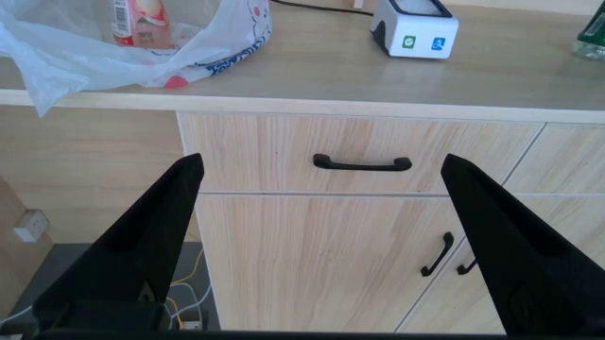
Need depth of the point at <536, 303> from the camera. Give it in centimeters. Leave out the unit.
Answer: 7.6
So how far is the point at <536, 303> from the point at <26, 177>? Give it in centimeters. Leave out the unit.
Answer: 128.7
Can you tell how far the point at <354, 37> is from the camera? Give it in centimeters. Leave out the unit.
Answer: 48.8
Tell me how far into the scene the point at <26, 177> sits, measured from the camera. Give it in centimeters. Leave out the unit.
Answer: 96.5
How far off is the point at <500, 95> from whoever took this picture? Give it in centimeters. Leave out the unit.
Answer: 37.5
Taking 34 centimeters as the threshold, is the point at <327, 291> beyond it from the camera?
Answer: yes
